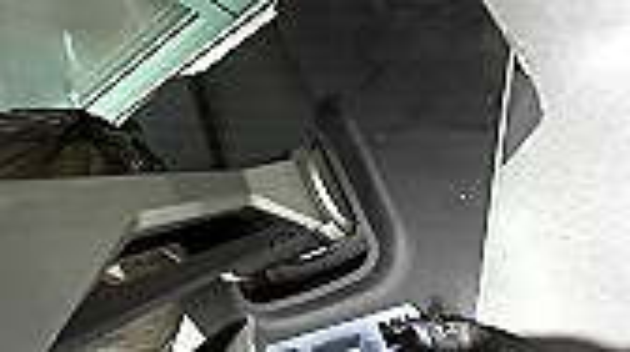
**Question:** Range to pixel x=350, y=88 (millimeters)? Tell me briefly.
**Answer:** In camera coordinates, pixel x=350, y=88 has a depth of 436 mm.

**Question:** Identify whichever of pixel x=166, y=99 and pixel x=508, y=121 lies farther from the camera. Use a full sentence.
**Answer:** When pixel x=166, y=99 and pixel x=508, y=121 are compared by camera distance, the farther is pixel x=166, y=99.

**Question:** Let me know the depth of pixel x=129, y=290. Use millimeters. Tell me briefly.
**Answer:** The picture puts pixel x=129, y=290 at a depth of 172 mm.

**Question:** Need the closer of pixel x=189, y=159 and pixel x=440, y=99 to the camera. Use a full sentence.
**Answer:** In the depth comparison of pixel x=189, y=159 and pixel x=440, y=99, the closer one is pixel x=440, y=99.

